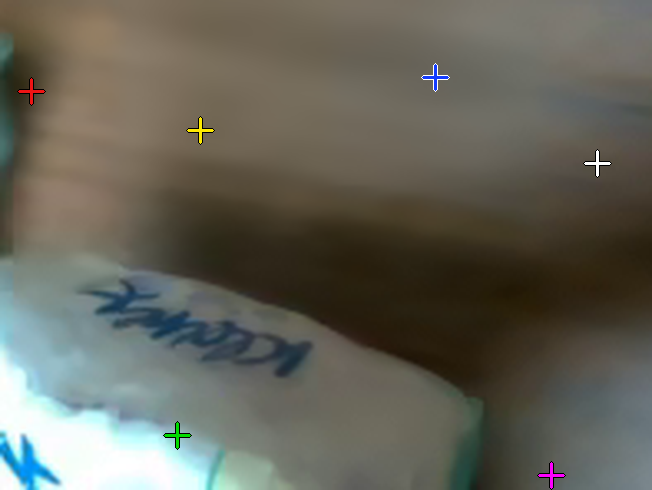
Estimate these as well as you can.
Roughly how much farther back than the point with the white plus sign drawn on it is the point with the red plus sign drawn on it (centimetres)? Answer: 2.4cm.
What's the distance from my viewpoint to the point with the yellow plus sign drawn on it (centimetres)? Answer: 12.3cm.
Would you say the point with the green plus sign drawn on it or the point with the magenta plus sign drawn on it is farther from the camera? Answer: The point with the magenta plus sign drawn on it.
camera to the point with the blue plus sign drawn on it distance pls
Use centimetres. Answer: 11.0cm.
